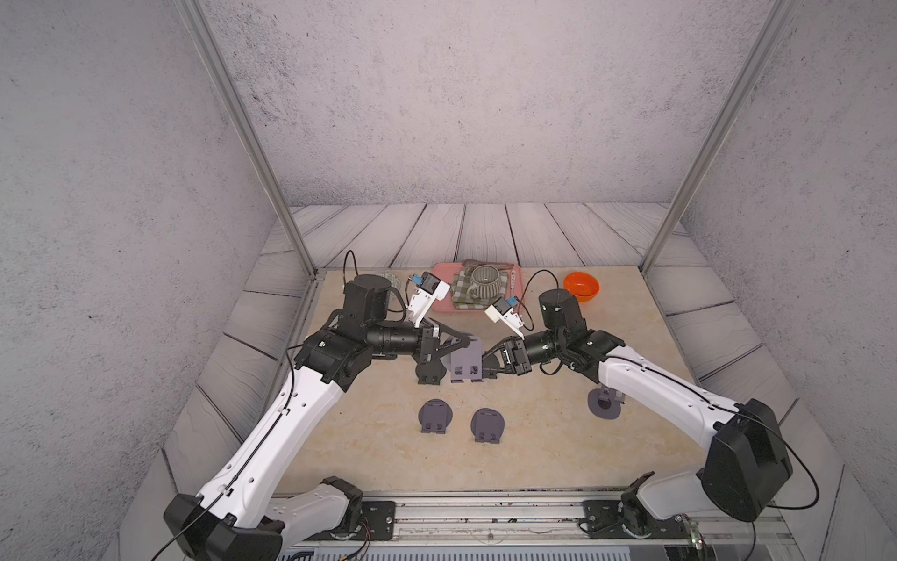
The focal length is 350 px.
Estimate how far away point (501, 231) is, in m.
1.161
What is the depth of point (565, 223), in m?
1.139
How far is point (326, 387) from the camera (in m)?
0.456
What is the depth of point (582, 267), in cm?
126.6
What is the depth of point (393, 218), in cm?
111.9
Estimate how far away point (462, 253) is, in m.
1.227
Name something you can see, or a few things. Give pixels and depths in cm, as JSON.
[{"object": "striped ceramic cup", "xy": [486, 285], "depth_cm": 108.1}, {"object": "brown wooden spoon", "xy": [471, 262], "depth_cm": 124.0}]
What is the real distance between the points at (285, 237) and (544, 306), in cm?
87.8
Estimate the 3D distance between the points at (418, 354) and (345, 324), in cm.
12.3
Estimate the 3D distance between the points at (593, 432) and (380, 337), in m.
0.628
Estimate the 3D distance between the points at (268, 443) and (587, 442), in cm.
72.1
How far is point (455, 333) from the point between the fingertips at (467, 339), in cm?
3.2
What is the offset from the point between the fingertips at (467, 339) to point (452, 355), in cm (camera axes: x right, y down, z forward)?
-2.7, 2.8, -0.4
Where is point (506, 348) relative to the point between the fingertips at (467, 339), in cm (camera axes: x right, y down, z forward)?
7.4, 2.1, 2.7
